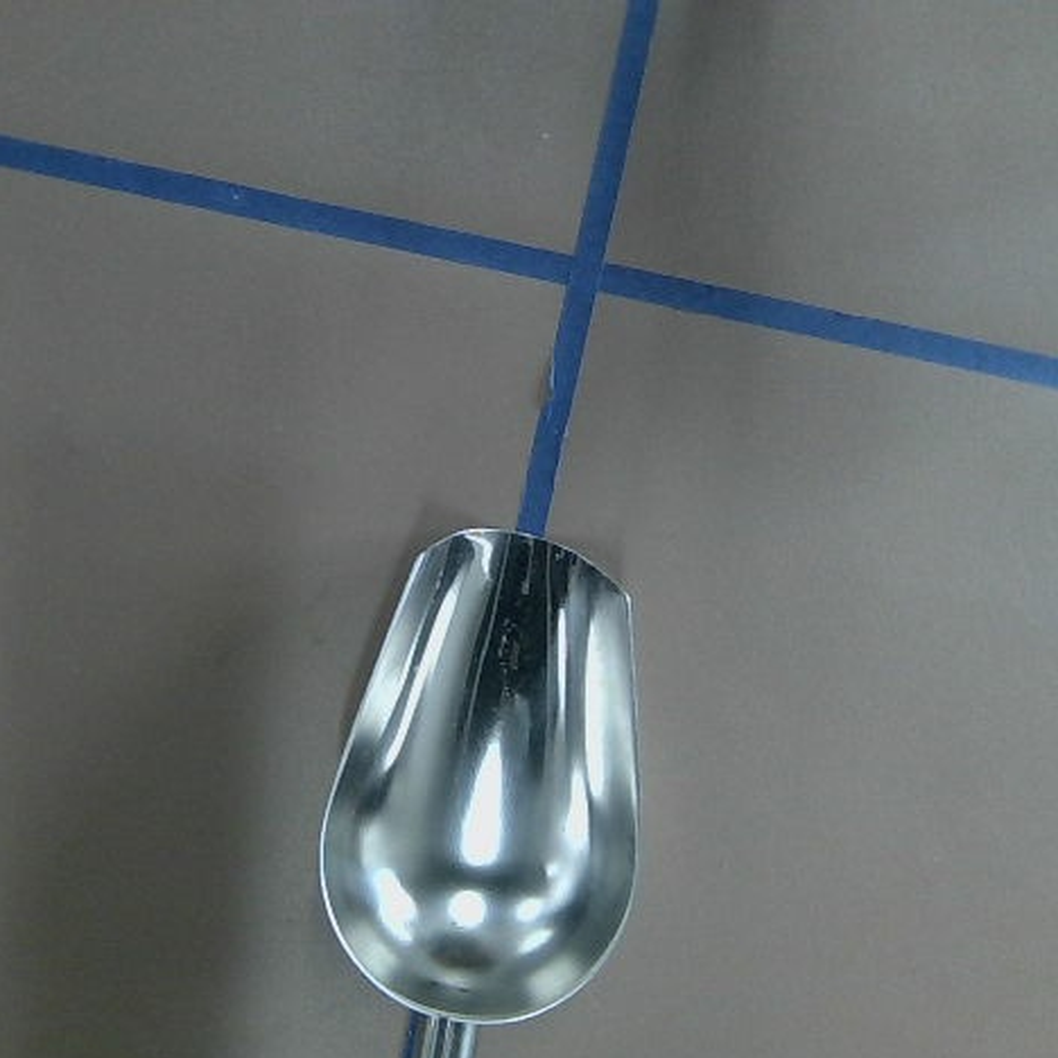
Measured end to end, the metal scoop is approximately 0.151 metres.
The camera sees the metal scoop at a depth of 0.330 metres.
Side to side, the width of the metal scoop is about 0.097 metres.
